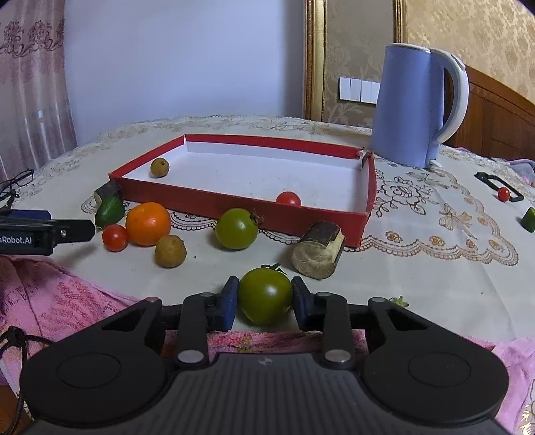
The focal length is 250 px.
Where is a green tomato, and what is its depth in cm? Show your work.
Location: (264, 293)
Endpoints: (255, 268), (274, 322)
Span in pixels = √((274 - 255)² + (322 - 268)²) = 57 px
Physical span ≈ 3.3 cm
Distance from the camera = focal length × physical span / span in pixels = 250 × 3.3 / 57 = 14.5 cm
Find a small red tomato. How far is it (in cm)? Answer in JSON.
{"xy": [114, 234], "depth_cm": 19.9}
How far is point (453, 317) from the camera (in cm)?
13.6
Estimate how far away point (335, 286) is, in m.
0.173
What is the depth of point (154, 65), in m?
0.862
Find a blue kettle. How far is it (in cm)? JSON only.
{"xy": [409, 132], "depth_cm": 36.3}
